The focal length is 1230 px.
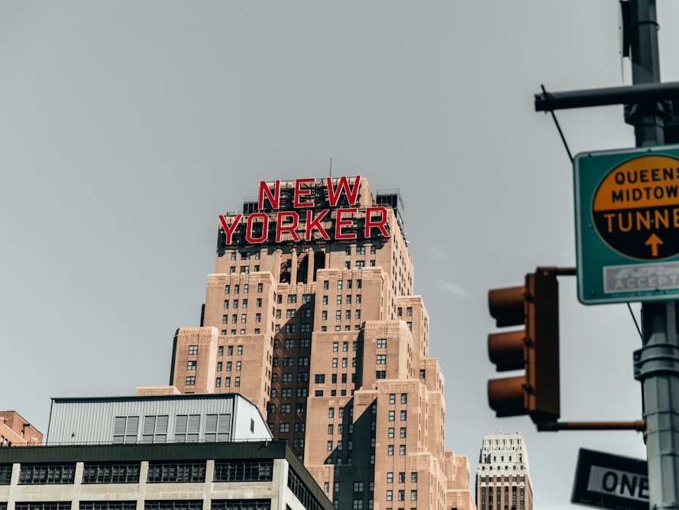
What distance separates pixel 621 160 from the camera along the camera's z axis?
50.3 feet

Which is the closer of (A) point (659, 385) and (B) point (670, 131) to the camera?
(A) point (659, 385)

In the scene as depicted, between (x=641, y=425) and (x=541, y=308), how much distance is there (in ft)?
6.02

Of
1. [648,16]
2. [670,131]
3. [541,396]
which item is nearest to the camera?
[541,396]

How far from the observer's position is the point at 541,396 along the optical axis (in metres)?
13.8

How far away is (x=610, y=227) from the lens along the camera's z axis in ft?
49.1

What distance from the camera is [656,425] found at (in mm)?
14368

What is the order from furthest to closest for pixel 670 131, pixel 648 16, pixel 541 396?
pixel 670 131
pixel 648 16
pixel 541 396

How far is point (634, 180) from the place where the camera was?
15.1m

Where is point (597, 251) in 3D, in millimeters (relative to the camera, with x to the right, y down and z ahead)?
(3121, -37, 14941)

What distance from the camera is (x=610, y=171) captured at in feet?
50.1

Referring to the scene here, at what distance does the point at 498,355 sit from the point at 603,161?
3009 millimetres

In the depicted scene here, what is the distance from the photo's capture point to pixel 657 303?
49.0ft

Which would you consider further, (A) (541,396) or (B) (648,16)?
(B) (648,16)

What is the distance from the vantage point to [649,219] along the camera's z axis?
14.9 metres

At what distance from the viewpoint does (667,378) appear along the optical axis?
1459 cm

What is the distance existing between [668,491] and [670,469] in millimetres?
253

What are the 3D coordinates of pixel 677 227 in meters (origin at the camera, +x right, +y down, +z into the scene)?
(4.02, -0.33, 14.73)

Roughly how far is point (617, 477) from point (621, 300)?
225cm

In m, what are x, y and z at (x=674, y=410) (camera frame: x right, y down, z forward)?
(3.91, 1.81, 14.41)

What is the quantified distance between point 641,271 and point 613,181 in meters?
1.24

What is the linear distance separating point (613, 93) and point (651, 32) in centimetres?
143
